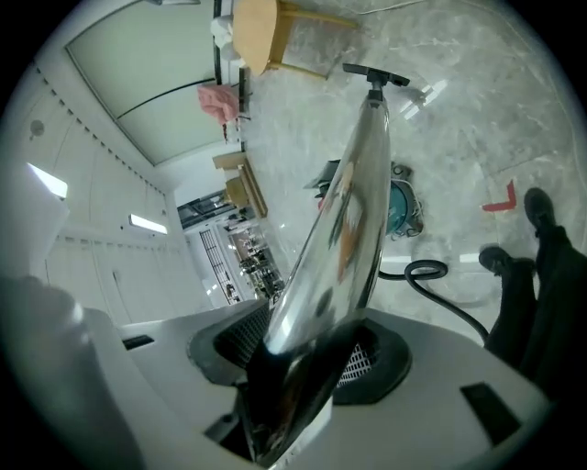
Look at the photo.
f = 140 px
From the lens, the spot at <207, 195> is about 5.26m away.
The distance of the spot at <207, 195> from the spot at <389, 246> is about 6.46m.
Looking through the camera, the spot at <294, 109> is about 1.06m away.
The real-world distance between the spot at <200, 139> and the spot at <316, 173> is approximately 3.53m.
